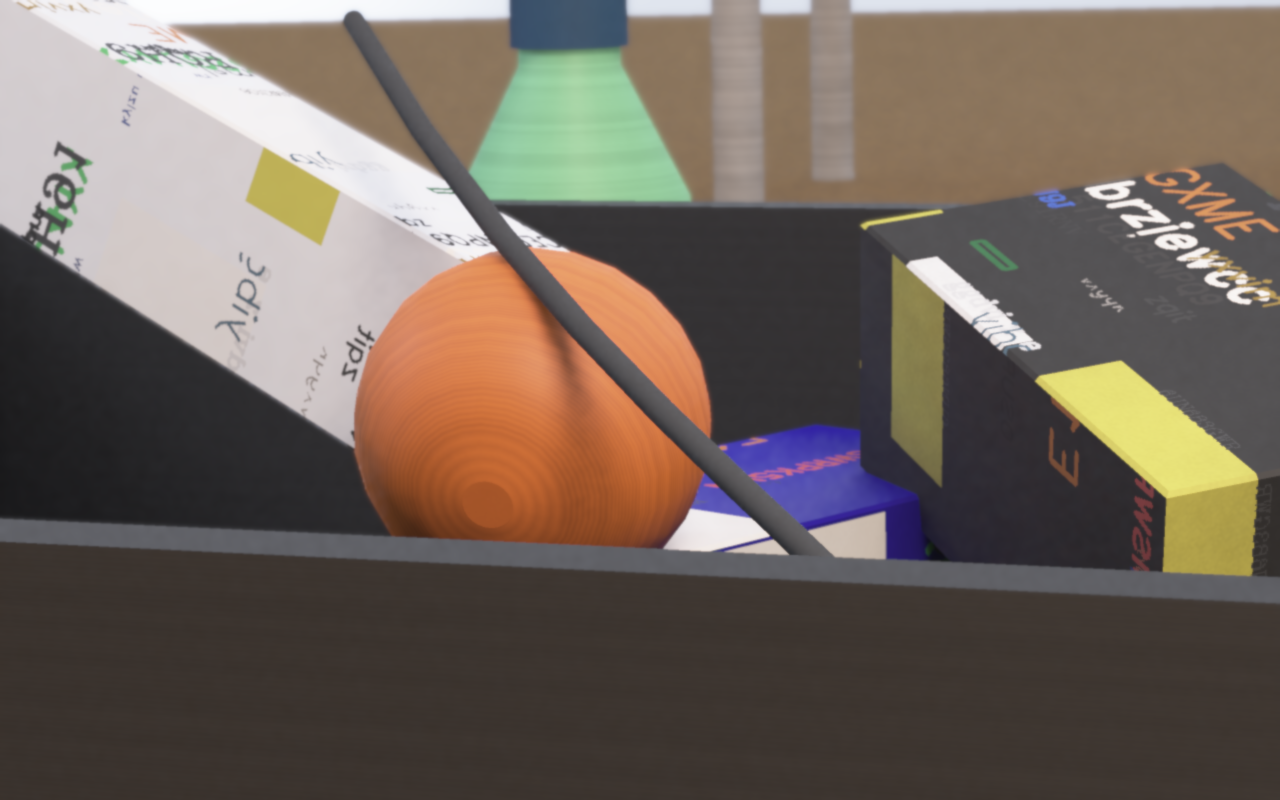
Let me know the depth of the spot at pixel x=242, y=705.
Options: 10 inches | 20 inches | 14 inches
14 inches
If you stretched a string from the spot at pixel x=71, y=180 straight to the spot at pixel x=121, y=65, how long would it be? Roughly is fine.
1 inch
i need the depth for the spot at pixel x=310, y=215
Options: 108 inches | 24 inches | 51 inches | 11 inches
24 inches
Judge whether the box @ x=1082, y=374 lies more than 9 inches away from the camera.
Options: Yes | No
Yes
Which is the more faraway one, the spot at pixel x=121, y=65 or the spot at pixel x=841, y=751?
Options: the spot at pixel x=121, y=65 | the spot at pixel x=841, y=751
the spot at pixel x=121, y=65
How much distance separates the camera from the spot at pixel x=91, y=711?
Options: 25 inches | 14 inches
14 inches
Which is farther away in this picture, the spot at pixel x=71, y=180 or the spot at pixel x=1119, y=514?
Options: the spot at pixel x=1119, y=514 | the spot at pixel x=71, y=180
the spot at pixel x=71, y=180
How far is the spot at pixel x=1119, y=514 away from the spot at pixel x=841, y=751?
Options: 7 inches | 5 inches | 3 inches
7 inches
